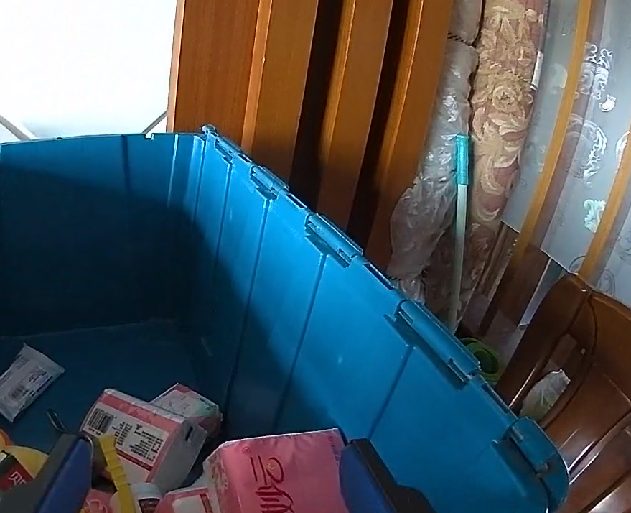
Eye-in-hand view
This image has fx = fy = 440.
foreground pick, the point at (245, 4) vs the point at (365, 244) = the point at (245, 4)
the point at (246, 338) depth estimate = 43 centimetres
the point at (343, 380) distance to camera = 29 centimetres
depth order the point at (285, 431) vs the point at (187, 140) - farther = the point at (187, 140)
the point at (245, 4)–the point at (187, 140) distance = 27 centimetres
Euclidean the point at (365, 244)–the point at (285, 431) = 63 centimetres
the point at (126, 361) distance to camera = 55 centimetres
